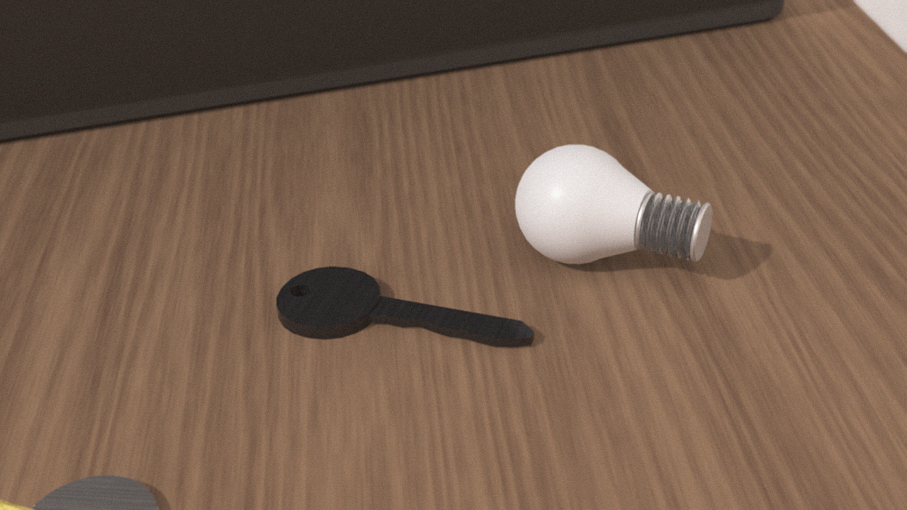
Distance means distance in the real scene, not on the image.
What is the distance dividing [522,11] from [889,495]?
0.168m

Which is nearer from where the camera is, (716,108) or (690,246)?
(690,246)

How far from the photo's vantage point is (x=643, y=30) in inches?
12.72

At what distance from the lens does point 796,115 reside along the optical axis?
287 mm

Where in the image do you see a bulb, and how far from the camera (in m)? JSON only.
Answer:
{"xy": [603, 210], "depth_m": 0.221}

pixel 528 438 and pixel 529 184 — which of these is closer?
pixel 528 438

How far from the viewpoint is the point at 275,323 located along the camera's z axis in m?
0.223

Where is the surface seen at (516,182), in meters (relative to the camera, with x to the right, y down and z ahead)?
(0.014, -0.017, 0.264)

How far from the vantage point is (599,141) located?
0.279 m

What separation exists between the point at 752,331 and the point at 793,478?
0.038 m

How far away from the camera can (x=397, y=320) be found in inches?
8.62

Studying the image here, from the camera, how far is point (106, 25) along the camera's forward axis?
271 mm

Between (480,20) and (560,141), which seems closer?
(560,141)

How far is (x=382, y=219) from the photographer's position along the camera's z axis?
0.830 ft

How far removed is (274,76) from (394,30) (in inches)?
1.29

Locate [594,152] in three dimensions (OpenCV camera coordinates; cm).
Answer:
(2.7, -2.0, 22.7)

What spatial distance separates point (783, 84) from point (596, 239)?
106mm

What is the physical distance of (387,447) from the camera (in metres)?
0.193
